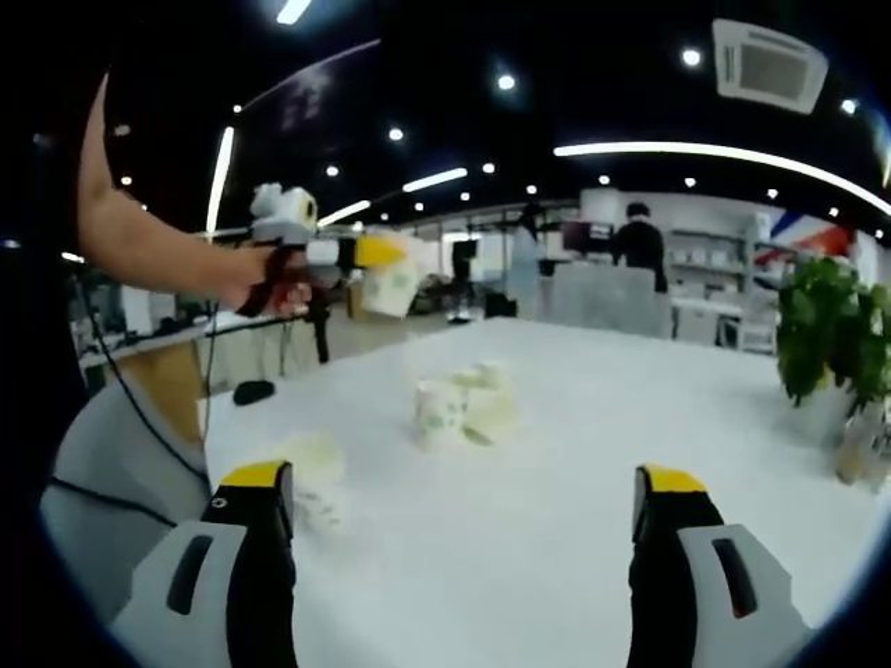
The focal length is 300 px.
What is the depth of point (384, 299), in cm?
29.9
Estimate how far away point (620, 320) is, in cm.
102.7
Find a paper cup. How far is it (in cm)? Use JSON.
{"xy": [440, 402], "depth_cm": 34.9}
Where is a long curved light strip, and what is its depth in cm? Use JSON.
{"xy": [607, 146], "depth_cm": 268.7}
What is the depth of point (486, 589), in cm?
16.4
